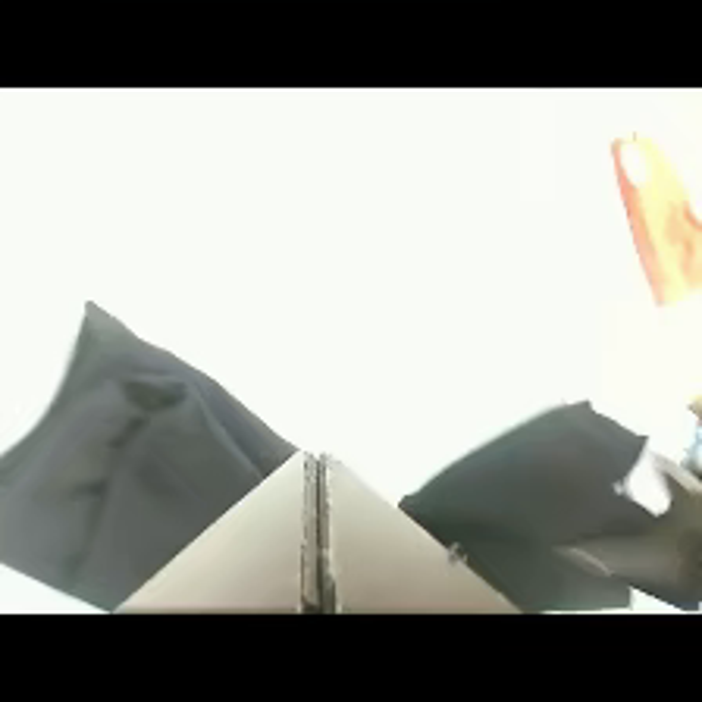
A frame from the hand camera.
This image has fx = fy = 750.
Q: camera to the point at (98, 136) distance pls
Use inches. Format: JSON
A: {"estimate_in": 20.7}
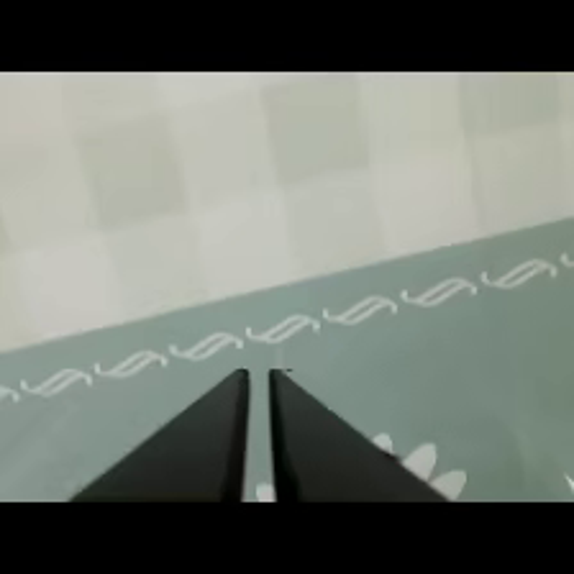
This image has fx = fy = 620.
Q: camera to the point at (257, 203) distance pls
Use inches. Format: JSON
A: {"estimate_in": 10.3}
